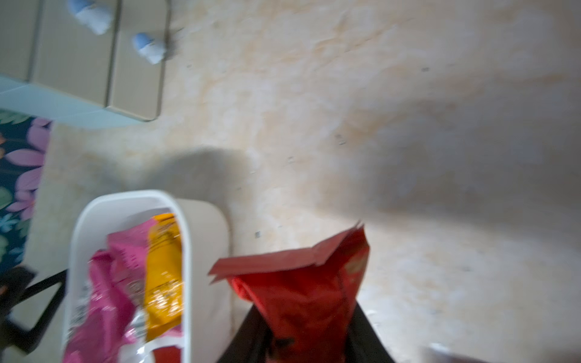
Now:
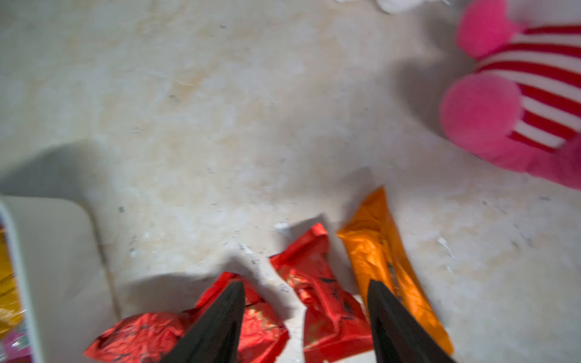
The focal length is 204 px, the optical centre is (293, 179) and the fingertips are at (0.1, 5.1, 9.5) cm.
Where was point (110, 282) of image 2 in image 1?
[232, 302]
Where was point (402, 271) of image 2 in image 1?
out of view
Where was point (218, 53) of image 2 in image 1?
[410, 100]
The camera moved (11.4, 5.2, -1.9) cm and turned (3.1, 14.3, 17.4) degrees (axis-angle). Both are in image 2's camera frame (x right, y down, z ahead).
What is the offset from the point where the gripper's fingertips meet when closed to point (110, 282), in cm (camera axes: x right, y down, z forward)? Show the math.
Same point in image 1: (232, 302)
Lens distortion: small
Without the rotation = (232, 302) rotated by (-3.1, -14.3, -17.4) degrees = (217, 352)
Disparity in x = 217 − 110 = 107 px
Pixels from centre = 217 − 293 = -76 px
Depth = (focal length × move right − pixels from centre × move ahead) / disparity = (204 × 11.4 − (-76) × (-1.9)) / 107 = (2325.6 − 144.4) / 107 = 2181.2 / 107 = 20.4 cm
Right of the camera ≈ -18.4 cm
Down from the camera ≈ 9.7 cm
From the fingertips = (right, down, depth) − fingertips = (-18.4, 9.7, 20.4) − (0.1, 5.1, 9.5) = (-18.5, 4.6, 10.9) cm
Between the fingers? no
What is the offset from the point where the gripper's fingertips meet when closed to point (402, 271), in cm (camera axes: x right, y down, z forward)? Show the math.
Same point in image 1: out of view, so can't triangulate
Estimated depth ≈ 15.9 cm
Right of the camera ≈ 8.5 cm
Down from the camera ≈ 6.7 cm
From the fingertips = (right, down, depth) − fingertips = (8.5, 6.7, 15.9) − (0.1, 5.1, 9.5) = (8.4, 1.6, 6.4) cm
Between the fingers? no
